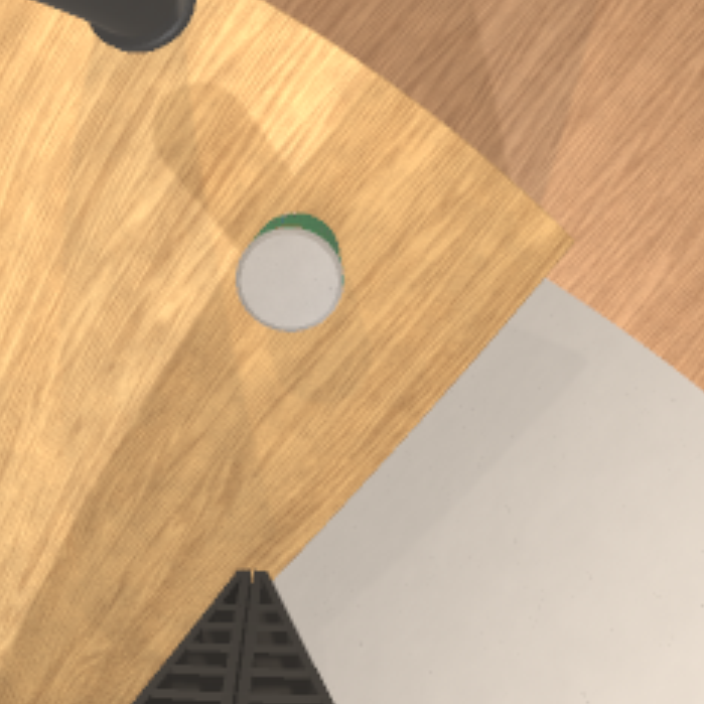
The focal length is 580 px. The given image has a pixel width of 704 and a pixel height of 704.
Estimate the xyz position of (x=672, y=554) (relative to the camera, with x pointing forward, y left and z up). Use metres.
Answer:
(0.557, -0.368, -0.212)

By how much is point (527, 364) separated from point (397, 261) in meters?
0.682

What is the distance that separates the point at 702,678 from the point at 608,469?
0.343m

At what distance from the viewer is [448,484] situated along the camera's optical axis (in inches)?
42.28

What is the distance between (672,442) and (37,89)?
800 mm

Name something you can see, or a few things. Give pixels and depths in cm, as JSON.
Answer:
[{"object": "can", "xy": [291, 273], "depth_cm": 38.8}]

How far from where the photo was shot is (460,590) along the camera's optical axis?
2.744 ft

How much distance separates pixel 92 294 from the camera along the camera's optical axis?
49.4 cm

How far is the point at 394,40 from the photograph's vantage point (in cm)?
126.2

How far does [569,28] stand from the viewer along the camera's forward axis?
1.254 m

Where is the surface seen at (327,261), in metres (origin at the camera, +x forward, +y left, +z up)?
(0.386, 0.016, 0.061)

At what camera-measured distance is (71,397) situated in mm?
527

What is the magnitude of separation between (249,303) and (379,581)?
82.4 centimetres

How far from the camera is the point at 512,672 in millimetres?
636

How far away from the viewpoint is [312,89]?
44.7 centimetres
